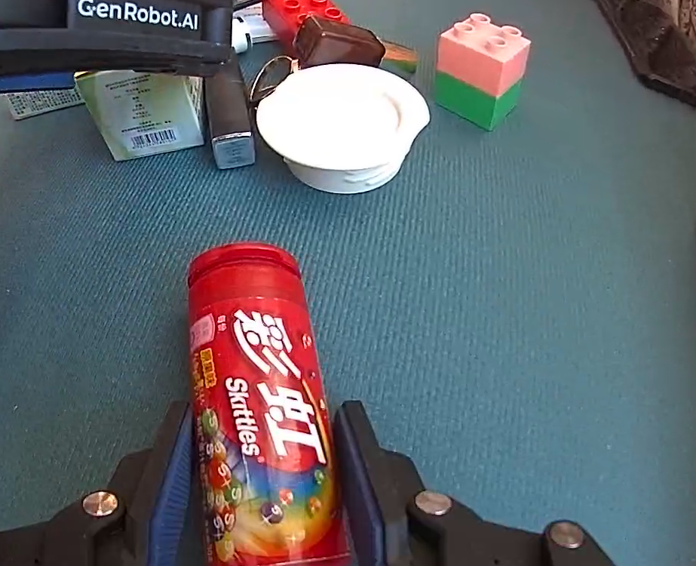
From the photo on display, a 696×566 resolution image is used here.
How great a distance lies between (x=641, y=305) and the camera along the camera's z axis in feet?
0.495

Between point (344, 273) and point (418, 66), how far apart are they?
142 mm

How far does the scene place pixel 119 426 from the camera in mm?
125

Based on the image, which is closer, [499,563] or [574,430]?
[499,563]

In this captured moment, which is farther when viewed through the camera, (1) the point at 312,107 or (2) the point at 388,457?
(1) the point at 312,107

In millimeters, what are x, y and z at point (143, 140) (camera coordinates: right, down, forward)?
(-88, -64, 184)

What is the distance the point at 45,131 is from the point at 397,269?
0.686ft

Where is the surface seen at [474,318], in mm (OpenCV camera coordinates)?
(42, 11, 148)

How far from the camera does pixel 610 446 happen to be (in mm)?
124

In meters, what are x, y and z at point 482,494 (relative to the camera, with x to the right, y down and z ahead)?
(0.040, 0.058, 0.117)

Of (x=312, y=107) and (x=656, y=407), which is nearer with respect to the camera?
(x=656, y=407)

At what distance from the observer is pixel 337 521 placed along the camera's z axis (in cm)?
9.5

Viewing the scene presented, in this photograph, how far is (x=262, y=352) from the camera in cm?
10.9

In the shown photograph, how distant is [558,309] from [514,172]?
66mm

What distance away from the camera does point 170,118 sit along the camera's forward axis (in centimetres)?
17.8

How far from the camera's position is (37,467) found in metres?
0.115

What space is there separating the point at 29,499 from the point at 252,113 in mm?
181

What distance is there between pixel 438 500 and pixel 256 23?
0.253m

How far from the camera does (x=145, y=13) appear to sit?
82mm

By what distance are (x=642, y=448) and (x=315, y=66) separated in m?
0.195

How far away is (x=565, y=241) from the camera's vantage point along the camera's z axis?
0.166 meters

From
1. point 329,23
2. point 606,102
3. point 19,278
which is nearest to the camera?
point 19,278

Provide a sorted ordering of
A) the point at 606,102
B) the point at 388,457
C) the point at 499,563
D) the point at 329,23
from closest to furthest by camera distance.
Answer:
the point at 499,563, the point at 388,457, the point at 329,23, the point at 606,102
